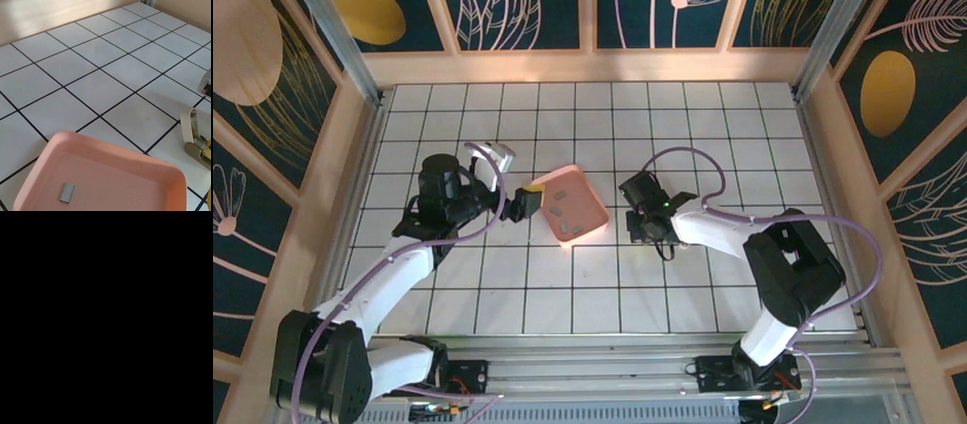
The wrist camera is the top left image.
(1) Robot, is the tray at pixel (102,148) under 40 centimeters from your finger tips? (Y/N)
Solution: Y
